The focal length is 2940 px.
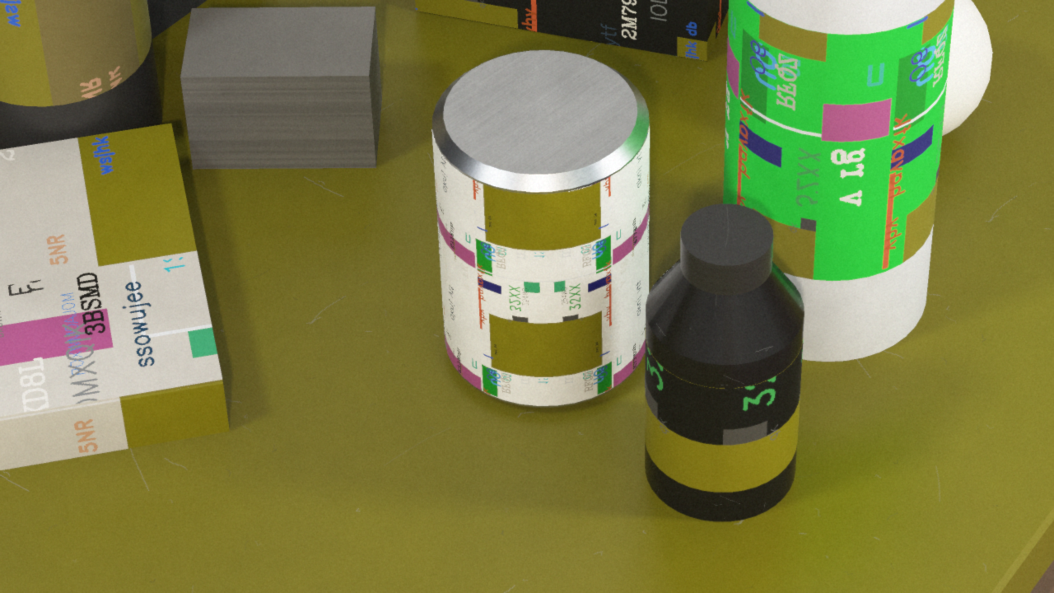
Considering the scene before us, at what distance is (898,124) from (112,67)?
1.020ft

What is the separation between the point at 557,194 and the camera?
97.4cm

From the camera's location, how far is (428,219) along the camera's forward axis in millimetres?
1123

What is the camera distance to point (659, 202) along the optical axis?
1.127 m

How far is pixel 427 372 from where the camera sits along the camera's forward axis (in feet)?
3.485

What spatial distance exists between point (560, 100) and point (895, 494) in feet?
0.586

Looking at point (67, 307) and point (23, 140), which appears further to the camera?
point (23, 140)

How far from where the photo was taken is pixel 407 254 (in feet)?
3.638

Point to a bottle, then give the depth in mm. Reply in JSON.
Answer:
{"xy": [723, 371], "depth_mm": 956}

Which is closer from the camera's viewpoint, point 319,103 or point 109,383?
point 109,383

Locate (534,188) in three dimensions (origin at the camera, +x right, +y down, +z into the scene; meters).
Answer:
(0.003, -0.036, 0.972)

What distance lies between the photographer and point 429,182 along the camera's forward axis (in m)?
1.138

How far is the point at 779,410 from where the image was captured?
978 millimetres

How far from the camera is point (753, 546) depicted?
0.998 metres

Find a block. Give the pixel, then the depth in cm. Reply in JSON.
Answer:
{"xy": [282, 87], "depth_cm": 111.9}

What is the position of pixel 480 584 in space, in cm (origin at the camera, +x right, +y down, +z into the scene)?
(-1.6, 9.7, 98.8)

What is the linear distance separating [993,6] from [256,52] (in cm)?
30.9

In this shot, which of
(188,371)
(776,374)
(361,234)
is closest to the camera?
(776,374)

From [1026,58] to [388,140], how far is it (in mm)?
260
